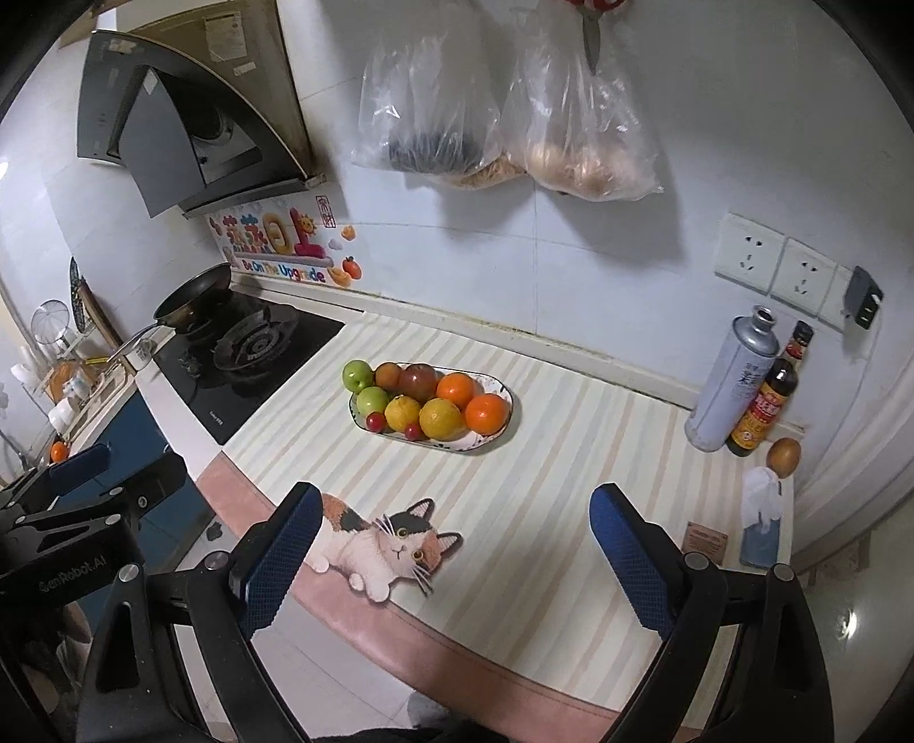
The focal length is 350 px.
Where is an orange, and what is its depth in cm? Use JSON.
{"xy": [486, 413], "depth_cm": 48.5}
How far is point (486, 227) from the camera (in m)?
0.498
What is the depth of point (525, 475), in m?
0.471
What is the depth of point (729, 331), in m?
0.342
